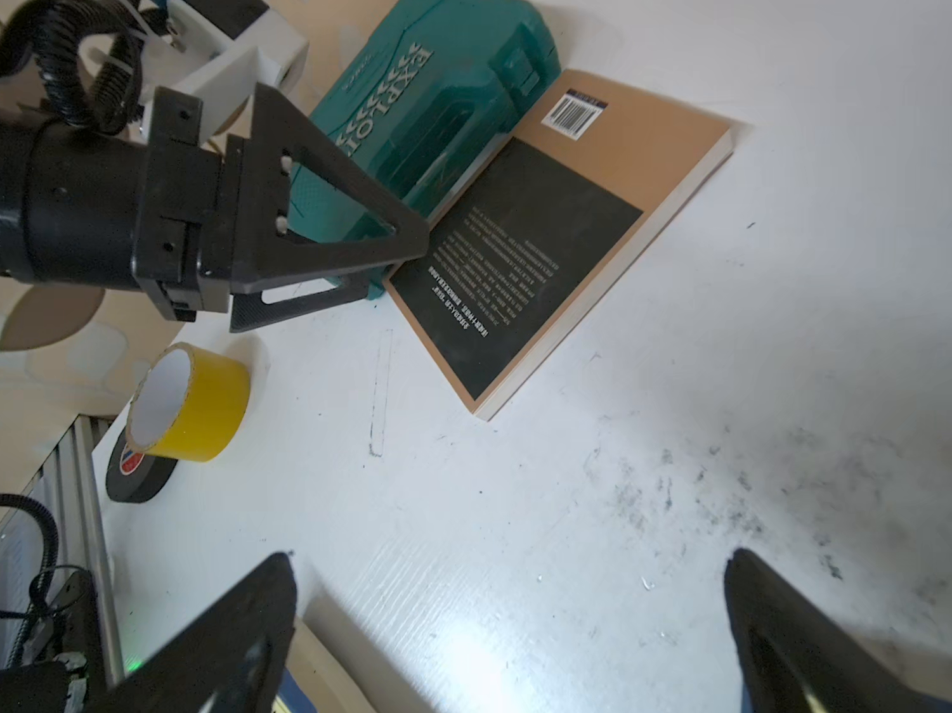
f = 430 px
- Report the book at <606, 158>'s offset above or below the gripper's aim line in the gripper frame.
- Move 0.062 m up.
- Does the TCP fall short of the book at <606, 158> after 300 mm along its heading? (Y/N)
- N
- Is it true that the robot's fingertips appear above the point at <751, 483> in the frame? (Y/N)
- N.
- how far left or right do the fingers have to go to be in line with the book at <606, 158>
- It comes to 0.065 m right.
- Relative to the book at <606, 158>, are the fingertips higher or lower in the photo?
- The fingertips are lower in the photo.
